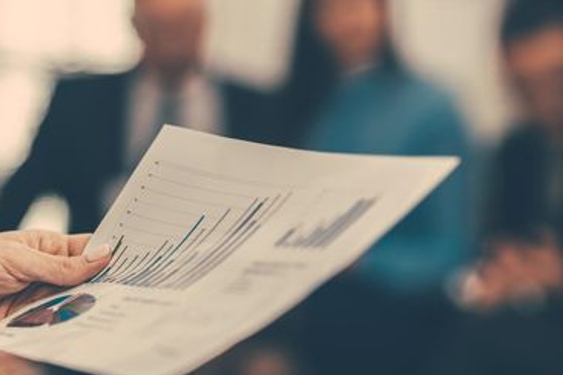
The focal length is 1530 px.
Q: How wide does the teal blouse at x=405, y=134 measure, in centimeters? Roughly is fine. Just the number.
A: 45
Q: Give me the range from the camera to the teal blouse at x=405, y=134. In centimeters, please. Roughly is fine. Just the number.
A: 306
